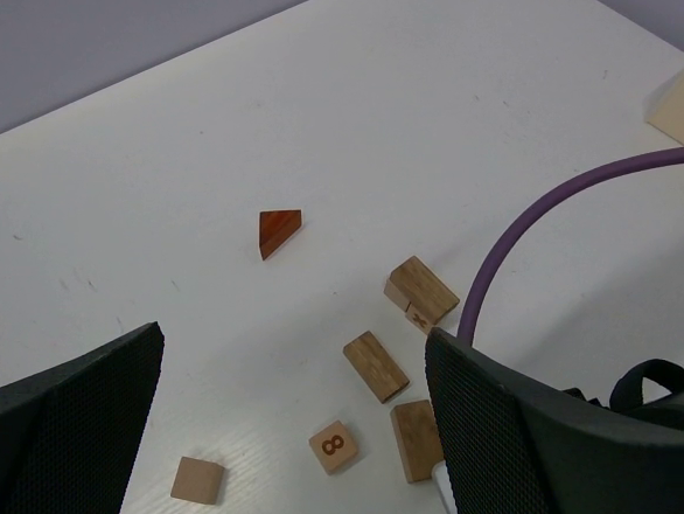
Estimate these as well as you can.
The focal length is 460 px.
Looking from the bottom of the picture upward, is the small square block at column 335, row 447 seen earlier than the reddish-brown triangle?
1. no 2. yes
2

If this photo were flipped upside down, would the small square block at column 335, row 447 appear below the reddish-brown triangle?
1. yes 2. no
2

